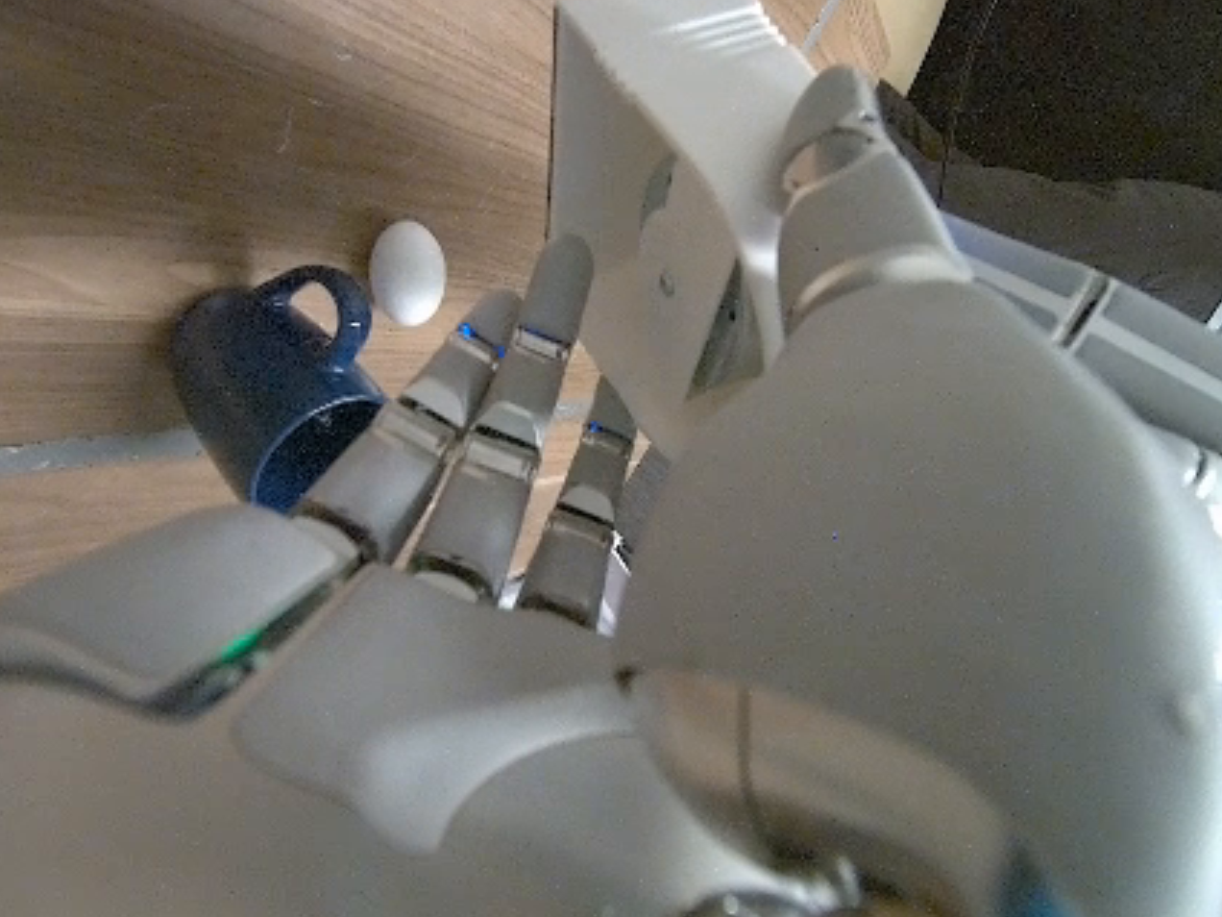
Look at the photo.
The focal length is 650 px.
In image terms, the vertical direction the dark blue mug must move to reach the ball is up.
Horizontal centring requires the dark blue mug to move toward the right.
